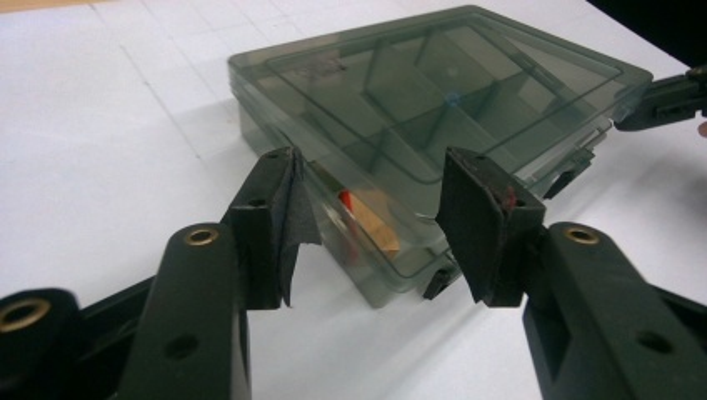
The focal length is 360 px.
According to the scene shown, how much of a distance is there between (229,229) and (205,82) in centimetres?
18.4

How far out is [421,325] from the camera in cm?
17.0

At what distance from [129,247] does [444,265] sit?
0.455ft

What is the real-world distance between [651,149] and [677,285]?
0.456 feet

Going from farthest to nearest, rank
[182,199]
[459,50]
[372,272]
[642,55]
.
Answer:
[642,55], [459,50], [182,199], [372,272]

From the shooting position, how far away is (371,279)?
0.522ft

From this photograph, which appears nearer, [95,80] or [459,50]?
[95,80]

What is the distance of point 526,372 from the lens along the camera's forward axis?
0.555 ft

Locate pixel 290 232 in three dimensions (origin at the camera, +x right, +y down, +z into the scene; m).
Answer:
(-0.017, 0.009, 0.098)

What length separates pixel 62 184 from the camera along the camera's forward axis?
169mm

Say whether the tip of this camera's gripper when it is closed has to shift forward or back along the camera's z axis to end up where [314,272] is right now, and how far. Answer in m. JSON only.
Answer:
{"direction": "forward", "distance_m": 0.065}

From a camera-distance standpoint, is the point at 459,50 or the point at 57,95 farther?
the point at 459,50

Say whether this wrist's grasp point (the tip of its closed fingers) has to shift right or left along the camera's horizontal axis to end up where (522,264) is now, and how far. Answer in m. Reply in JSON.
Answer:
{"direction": "right", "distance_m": 0.033}

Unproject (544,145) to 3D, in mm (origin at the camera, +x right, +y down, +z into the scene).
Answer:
(101, -29, 191)

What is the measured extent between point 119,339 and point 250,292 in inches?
1.06

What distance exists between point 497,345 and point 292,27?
0.262 metres

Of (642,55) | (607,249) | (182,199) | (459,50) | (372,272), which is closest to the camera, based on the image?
(607,249)

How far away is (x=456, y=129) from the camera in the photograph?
0.678ft

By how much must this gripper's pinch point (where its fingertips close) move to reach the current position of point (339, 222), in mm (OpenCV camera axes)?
(-11, 14, 42)

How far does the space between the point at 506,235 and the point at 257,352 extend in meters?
0.113

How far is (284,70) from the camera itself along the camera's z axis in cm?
19.2

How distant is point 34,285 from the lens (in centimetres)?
14.2

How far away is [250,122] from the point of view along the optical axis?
0.190 meters

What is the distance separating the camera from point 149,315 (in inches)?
2.19

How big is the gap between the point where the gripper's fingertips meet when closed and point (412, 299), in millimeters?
91

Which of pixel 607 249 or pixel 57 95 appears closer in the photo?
pixel 607 249

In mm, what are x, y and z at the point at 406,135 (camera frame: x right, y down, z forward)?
(27, -34, 189)
